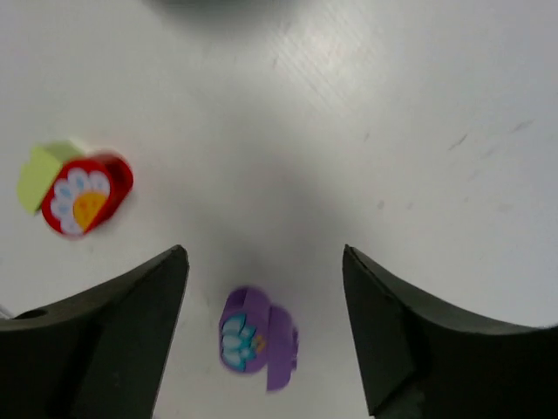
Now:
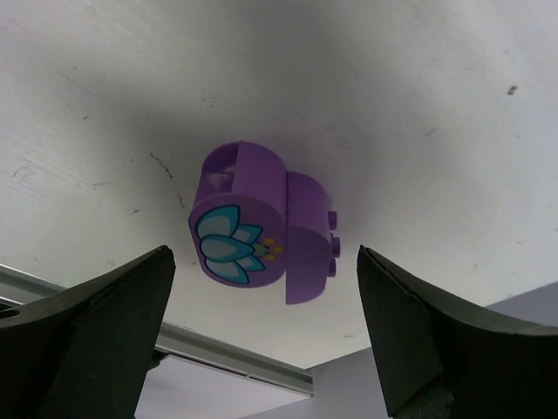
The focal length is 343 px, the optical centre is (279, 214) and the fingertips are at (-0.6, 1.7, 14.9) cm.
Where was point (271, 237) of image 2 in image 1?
[260, 334]
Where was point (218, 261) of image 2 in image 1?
[230, 350]
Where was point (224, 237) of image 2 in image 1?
[235, 334]
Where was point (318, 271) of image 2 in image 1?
[286, 362]
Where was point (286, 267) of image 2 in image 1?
[267, 358]
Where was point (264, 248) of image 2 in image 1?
[256, 341]
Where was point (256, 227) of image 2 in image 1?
[254, 327]
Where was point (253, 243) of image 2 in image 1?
[251, 338]
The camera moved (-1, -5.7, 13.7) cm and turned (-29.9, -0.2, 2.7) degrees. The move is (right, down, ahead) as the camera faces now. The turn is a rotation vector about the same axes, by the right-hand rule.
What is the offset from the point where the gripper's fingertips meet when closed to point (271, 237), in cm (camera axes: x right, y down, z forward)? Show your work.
Same point in image 1: (260, 334)
Lens distortion: small
With the camera's turn undone = (260, 334) rotated by (29.9, 0.2, -2.7) degrees = (263, 150)
Shift in y = 150 - 237 = -87 px
Pixels from centre = 150 - 214 = -64 px
Depth = (focal length × move down - pixels from centre × move ahead) / shift = (343 × (-5.7) - (-64) × 13.7) / (-87) = (-1955.1 - (-876.8)) / (-87) = -1078.3 / (-87) = 12.4 cm
Right of the camera = (x - centre x) × depth / focal length = (271 - 279) × 12.4 / 343 = -0.3 cm
Down from the camera = (y - centre y) × depth / focal length = (237 - 214) × 12.4 / 343 = 0.8 cm
Offset = (right, down, depth) - fingertips = (-0.3, 0.8, 12.4) - (-0.6, 1.7, 14.9) = (0.3, -0.9, -2.5) cm
If I closed now, would that point be between the fingertips? no
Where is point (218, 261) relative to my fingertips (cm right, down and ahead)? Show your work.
Same point in image 1: (230, 350)
Lens distortion: small
With the camera's turn undone = (230, 350) rotated by (29.9, 0.2, -2.7) degrees = (236, 166)
Shift in y = 166 - 261 = -95 px
Pixels from centre = 166 - 214 = -48 px
Depth = (focal length × move down - pixels from centre × move ahead) / shift = (343 × (-5.7) - (-48) × 13.7) / (-95) = (-1955.1 - (-657.6)) / (-95) = -1297.5 / (-95) = 13.7 cm
Right of the camera = (x - centre x) × depth / focal length = (218 - 279) × 13.7 / 343 = -2.4 cm
Down from the camera = (y - centre y) × depth / focal length = (261 - 214) × 13.7 / 343 = 1.9 cm
Offset = (right, down, depth) - fingertips = (-2.4, 1.9, 13.7) - (-0.6, 1.7, 14.9) = (-1.8, 0.2, -1.2) cm
If I closed now, would that point be between the fingertips? yes
